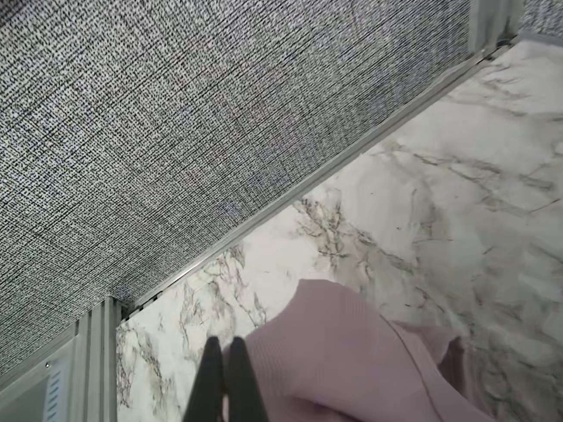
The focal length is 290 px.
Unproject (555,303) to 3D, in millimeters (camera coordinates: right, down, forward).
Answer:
(217, 68, 287)

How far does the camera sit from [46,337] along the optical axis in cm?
46.7

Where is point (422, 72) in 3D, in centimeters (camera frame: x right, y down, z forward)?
(21.8, -20.8, 49.4)

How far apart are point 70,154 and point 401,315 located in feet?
1.322

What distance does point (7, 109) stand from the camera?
254mm

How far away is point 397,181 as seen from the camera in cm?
39.3

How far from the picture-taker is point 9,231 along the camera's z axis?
1.081 feet

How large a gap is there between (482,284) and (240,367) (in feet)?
0.981

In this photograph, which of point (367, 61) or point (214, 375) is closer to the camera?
point (214, 375)

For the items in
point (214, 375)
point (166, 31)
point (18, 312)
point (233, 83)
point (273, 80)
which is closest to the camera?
point (214, 375)

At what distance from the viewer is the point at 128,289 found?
0.487 meters

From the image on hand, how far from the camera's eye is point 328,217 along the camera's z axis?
402mm

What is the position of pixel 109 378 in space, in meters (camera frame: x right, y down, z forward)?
(-0.247, 0.224, 0.396)

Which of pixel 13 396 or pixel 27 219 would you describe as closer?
pixel 27 219

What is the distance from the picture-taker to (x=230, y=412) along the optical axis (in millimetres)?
67

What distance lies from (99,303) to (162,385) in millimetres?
207

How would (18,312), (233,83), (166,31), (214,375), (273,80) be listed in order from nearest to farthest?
(214,375) → (166,31) → (233,83) → (273,80) → (18,312)

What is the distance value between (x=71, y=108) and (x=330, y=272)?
13.67 inches

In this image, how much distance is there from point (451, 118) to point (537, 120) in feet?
0.253

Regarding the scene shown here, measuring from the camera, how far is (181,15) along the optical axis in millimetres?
286

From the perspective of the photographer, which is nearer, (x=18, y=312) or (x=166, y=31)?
(x=166, y=31)

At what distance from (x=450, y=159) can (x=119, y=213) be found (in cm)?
43.7

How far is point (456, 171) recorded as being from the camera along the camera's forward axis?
0.374 meters
